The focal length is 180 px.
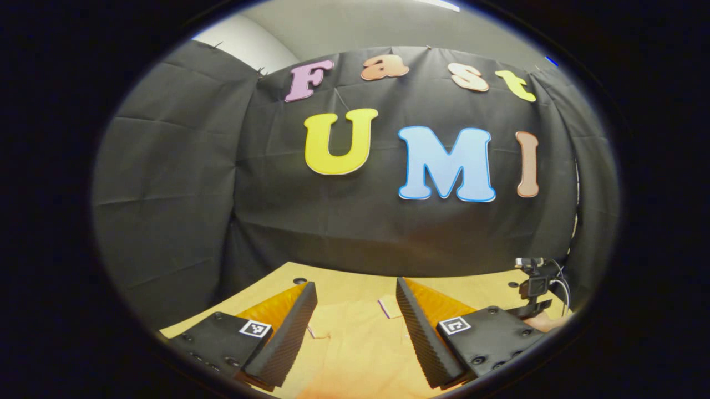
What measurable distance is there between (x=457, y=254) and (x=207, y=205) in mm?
1325

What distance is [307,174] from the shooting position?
793mm

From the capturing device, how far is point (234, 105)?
2.853 ft

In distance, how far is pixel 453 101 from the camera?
59.9cm

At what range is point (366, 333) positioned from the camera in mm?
345

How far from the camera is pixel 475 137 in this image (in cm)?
57.3

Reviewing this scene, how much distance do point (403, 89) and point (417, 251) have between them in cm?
85.3

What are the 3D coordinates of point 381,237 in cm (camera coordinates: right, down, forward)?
(11.0, 15.9, 70.8)

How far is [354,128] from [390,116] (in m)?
0.177

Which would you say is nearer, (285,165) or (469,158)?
(469,158)

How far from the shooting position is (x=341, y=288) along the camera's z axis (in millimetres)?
606

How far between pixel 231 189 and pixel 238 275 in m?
0.652

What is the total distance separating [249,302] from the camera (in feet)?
1.355

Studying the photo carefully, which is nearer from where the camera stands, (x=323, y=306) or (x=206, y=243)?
(x=323, y=306)

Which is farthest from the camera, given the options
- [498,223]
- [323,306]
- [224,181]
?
[224,181]

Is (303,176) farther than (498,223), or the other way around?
(303,176)

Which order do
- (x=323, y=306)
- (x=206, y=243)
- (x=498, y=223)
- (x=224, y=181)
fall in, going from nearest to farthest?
(x=323, y=306), (x=498, y=223), (x=206, y=243), (x=224, y=181)

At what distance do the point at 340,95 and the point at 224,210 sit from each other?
101.4 centimetres

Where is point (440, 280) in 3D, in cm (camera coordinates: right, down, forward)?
(36.5, 37.3, 62.8)

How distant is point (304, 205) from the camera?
2.599 feet

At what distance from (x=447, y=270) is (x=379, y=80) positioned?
1.089 meters

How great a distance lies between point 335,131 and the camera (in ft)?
2.532

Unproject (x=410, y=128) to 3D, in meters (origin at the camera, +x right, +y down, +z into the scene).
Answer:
(0.233, -0.361, 0.665)
